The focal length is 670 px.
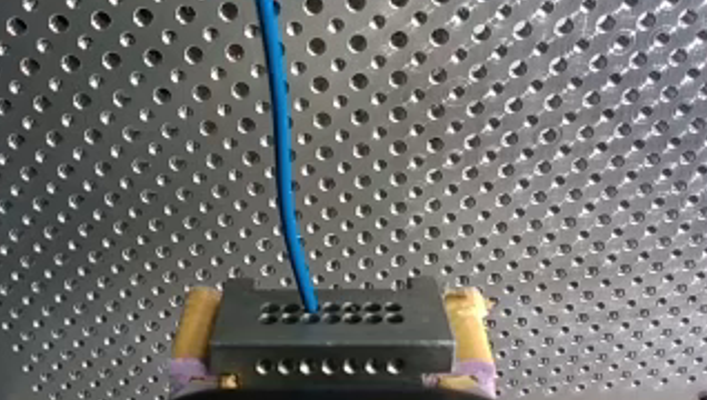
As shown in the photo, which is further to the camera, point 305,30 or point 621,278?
point 621,278

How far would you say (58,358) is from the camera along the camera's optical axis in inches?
17.05

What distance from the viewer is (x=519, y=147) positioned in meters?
0.366

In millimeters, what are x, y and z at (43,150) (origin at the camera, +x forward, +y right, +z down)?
(347, -163, -26)

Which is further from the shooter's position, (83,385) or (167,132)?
(83,385)

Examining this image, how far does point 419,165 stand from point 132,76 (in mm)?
158

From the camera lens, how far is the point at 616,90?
34.4 cm

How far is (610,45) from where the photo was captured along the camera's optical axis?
329 mm

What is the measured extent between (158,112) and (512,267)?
0.228m

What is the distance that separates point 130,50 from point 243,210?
106 mm

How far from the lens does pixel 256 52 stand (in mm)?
324

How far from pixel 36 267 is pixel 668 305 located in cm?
38.7

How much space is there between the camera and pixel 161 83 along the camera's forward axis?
0.331m

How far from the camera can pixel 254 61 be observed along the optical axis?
32.6cm

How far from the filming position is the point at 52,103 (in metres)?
0.333

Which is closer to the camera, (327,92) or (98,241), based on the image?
(327,92)

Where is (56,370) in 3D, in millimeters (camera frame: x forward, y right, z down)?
(438, -198, 114)
